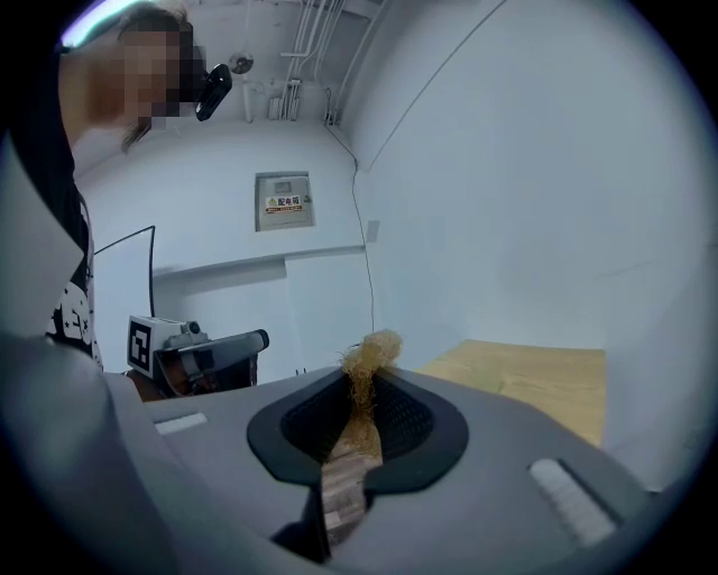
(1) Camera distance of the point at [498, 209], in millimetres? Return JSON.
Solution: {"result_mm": 515}
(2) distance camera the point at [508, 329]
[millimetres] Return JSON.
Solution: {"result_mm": 538}
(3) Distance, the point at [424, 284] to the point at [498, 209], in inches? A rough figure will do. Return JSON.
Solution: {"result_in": 22}
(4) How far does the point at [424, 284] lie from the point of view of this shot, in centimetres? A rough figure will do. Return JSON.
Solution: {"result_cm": 98}
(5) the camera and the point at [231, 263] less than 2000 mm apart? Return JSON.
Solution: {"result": true}
